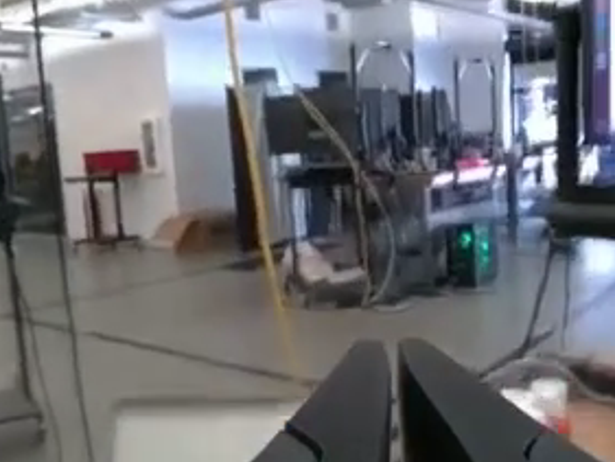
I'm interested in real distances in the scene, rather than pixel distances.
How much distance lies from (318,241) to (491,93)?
5.658 feet

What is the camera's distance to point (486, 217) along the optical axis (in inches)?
202.93

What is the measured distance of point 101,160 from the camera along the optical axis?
243.31 inches

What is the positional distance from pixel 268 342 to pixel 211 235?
2475 mm

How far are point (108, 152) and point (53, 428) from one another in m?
3.72

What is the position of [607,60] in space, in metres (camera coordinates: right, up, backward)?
(0.510, 0.290, -1.196)

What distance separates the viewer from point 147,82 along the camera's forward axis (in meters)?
6.09

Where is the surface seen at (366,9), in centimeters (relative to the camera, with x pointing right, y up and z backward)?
(46.9, 175.3, -563.4)

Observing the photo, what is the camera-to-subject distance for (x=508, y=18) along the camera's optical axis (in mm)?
5327

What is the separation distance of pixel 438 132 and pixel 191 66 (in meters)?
2.22

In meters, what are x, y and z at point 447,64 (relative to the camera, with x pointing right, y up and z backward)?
(1.063, 1.261, -5.375)

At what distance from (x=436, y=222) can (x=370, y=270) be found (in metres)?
0.61

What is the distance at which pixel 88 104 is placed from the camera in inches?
241.49

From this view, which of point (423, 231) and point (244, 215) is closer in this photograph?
point (423, 231)

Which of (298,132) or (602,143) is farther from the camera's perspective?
(298,132)

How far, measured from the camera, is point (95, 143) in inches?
242.67

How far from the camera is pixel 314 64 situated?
226.61 inches

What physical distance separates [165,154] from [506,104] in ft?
9.39

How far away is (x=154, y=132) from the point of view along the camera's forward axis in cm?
612.2

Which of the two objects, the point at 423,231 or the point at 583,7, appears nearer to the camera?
the point at 583,7

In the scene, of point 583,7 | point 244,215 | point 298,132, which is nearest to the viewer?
point 583,7

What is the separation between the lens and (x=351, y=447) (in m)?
0.07

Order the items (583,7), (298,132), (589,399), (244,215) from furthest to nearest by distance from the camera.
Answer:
(244,215) → (298,132) → (583,7) → (589,399)
